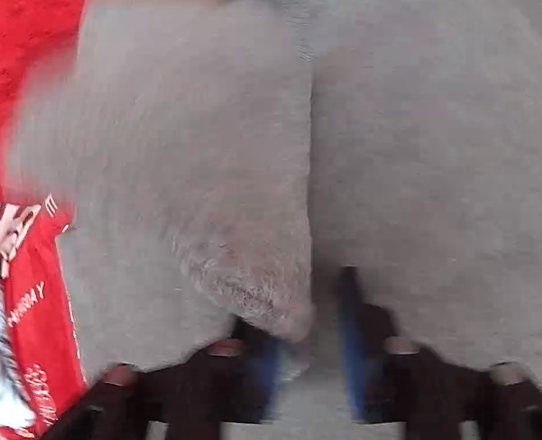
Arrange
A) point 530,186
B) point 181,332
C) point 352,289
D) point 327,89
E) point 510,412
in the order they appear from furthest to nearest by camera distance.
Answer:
point 181,332
point 327,89
point 352,289
point 530,186
point 510,412

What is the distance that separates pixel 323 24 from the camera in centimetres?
13.4

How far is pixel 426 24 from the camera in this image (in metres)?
0.105

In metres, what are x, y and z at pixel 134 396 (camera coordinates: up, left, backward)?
(-0.042, 0.033, -0.072)

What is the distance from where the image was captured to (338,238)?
125 mm

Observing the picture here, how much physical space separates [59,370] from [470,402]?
0.538 m

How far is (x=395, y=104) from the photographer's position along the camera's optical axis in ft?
0.371

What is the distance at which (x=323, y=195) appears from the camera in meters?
0.131

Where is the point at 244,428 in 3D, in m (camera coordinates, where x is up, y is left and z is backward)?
(-0.097, 0.015, -0.144)

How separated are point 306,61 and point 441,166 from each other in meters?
0.076

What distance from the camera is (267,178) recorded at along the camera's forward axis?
14.5 cm

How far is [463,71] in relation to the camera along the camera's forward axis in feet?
0.319

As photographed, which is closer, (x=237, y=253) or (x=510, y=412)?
(x=510, y=412)

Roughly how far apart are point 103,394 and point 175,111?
0.429ft

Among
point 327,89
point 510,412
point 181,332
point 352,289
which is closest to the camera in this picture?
point 510,412

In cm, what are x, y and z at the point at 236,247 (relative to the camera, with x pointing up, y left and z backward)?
(-1.1, 1.4, -14.0)

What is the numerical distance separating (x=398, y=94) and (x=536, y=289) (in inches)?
3.17

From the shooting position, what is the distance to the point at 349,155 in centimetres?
12.4

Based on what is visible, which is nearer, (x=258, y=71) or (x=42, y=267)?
(x=258, y=71)

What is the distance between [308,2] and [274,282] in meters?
0.123

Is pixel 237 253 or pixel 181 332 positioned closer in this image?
pixel 237 253

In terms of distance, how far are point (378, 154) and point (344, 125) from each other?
0.062 feet

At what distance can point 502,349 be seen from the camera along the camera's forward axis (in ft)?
0.281
